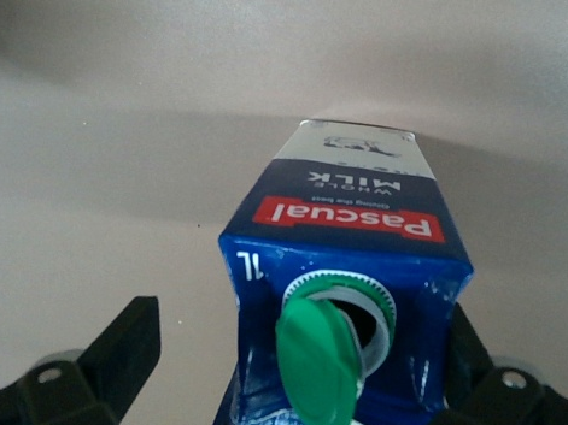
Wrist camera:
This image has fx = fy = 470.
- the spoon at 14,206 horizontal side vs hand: not in frame
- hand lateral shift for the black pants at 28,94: not in frame
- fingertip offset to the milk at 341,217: right 15 mm; up 42 mm; back 14 mm
